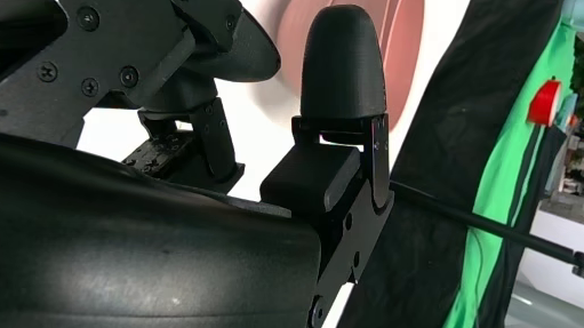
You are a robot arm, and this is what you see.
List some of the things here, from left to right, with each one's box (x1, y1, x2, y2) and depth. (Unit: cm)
1. red cup: [527, 80, 562, 127]; 88.2 cm
2. light blue cup: [554, 94, 578, 133]; 133.5 cm

